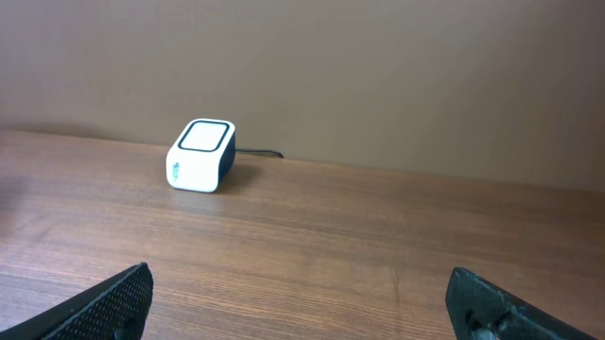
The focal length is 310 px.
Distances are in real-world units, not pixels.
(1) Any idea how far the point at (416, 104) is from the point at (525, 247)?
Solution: Estimated: 288 millimeters.
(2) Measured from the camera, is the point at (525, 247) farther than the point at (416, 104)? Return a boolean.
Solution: false
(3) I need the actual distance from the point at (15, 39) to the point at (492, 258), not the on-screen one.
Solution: Approximately 946 millimeters.
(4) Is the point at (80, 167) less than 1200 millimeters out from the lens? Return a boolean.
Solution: true
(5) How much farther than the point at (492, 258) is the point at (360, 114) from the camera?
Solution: The point at (360, 114) sits 195 millimeters further back.
